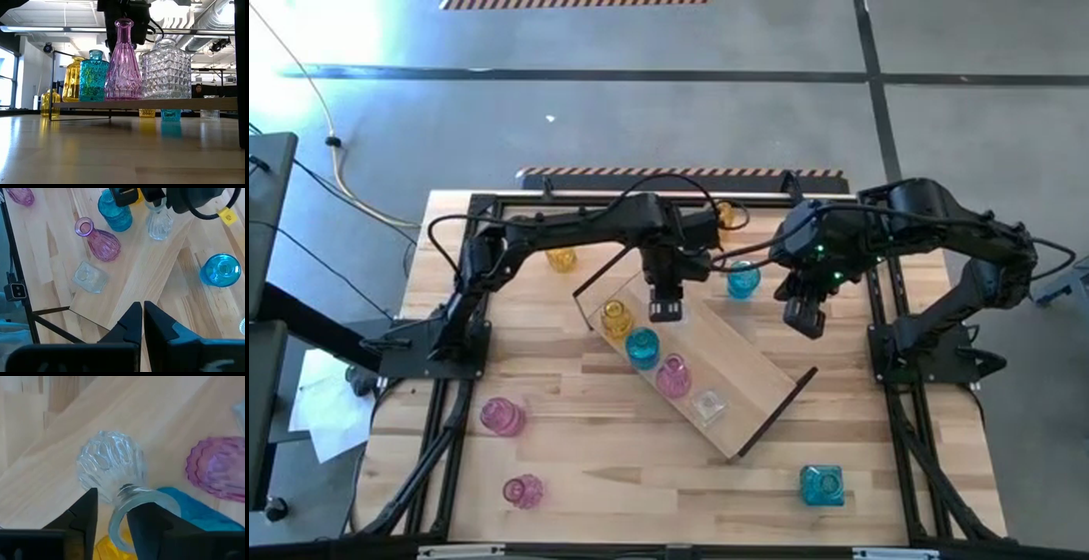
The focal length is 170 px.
> Does the hand's line of travel pass the teal vase at [192, 509] at a distance of 4 centimeters or less? Answer in JSON.
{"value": false}
> Does the hand's line of travel pass the pink vase at [229, 470] at a distance of 5 centimeters or less? Answer in JSON.
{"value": false}
> would 3 centimeters of forward travel leave the gripper short of the pink vase at [229, 470]
Answer in JSON.
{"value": true}
